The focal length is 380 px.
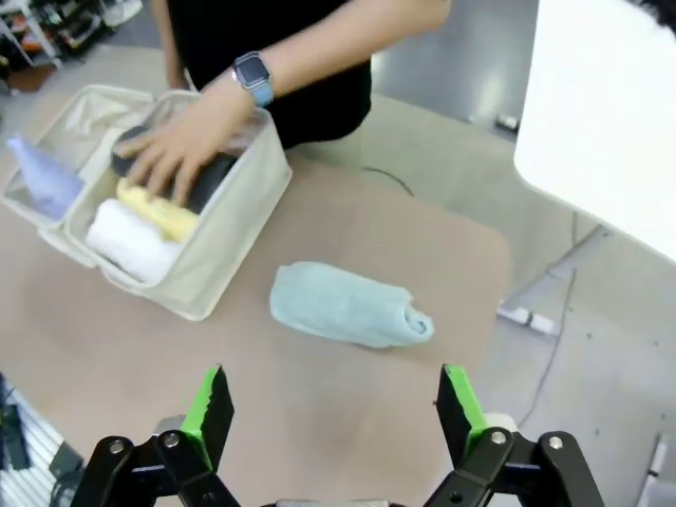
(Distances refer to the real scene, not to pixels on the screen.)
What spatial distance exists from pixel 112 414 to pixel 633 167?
105.3cm

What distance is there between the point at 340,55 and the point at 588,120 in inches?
23.60

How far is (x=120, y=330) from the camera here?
1.707ft

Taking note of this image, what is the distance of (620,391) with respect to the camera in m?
1.236

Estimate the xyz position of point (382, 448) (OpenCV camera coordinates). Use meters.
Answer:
(0.057, 0.238, 0.452)

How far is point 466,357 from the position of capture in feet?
1.608

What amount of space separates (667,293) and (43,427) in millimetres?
2379

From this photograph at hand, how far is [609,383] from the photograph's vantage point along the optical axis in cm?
125.2

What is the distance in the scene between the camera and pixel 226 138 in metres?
0.414

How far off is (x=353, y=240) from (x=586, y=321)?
131.7 cm

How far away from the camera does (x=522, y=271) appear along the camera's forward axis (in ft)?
4.762

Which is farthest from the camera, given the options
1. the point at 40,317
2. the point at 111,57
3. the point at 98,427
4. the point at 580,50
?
the point at 111,57

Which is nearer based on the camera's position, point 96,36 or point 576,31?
point 576,31

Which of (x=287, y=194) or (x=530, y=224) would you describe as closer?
(x=287, y=194)

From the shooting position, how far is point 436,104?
5.903 ft

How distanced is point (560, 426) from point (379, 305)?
133.0cm

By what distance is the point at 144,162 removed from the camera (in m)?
0.408

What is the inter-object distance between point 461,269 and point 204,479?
49.8 centimetres

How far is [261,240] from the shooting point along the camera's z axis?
0.562 metres

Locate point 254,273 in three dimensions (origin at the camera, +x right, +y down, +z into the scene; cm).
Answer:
(-12.2, 1.5, 54.4)

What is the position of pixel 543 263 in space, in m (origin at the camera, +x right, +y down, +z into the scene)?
(0.864, 0.003, 1.463)

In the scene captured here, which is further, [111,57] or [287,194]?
[111,57]

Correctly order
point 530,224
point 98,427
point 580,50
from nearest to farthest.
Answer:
1. point 98,427
2. point 580,50
3. point 530,224
